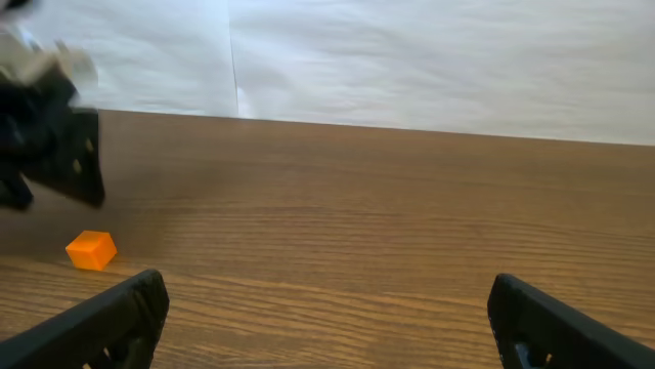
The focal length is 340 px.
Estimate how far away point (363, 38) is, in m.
0.55
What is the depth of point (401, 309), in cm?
29.4
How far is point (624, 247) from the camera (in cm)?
37.1
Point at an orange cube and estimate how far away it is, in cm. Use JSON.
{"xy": [92, 247], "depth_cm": 31.1}
